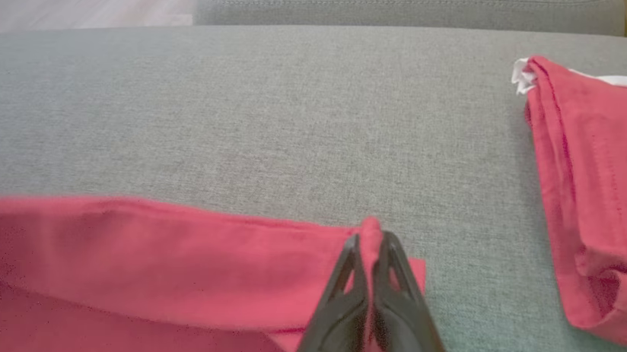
Which is at less depth: pixel (256,245) or pixel (27,134)? pixel (256,245)
How far into the scene is pixel (97,2), counting from the camera in mm? No need to be exact. approximately 1383 mm
whats closer to the camera pixel (518,166) or pixel (93,342) pixel (93,342)
Could you estimate how far pixel (595,221) is from the camera in mm? No need to be exact. approximately 127 mm
How far do you reckon pixel (27,134) is from pixel (97,2) in mm? No need to be exact. approximately 1349 mm
